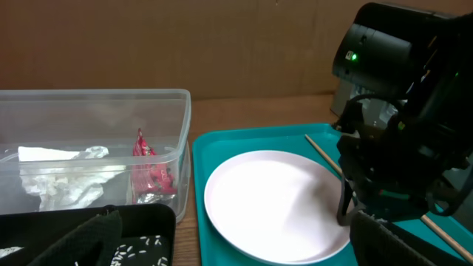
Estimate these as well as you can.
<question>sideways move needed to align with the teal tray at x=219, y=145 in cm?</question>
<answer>left by 3.2 cm</answer>
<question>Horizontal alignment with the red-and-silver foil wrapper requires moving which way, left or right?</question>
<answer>left</answer>
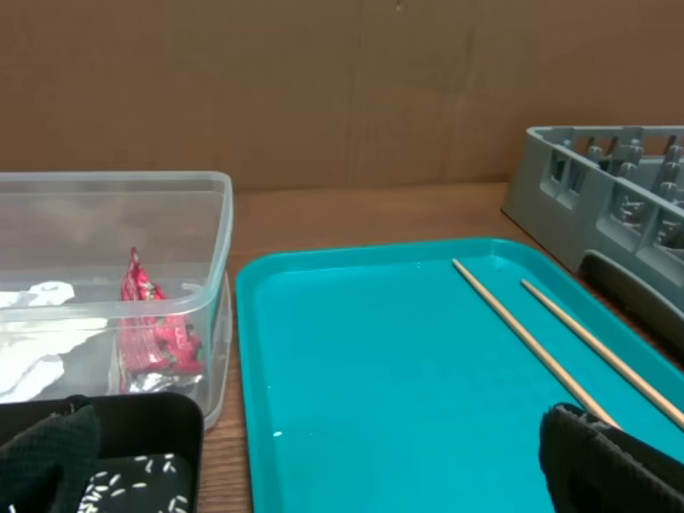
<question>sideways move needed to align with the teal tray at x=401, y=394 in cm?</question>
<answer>right by 5.4 cm</answer>
